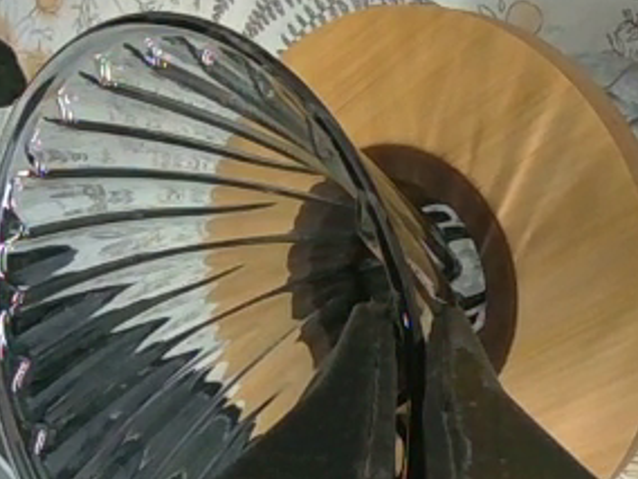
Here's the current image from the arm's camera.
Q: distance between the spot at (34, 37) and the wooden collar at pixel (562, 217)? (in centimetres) around 34.7 centimetres
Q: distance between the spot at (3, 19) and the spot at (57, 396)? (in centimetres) around 32.6 centimetres
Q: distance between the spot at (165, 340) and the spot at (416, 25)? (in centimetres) around 8.3 centimetres
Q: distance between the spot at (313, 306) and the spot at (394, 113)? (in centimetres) around 4.4 centimetres
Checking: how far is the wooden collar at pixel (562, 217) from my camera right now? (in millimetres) around 183 millimetres
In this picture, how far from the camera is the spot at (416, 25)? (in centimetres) around 19.9 centimetres
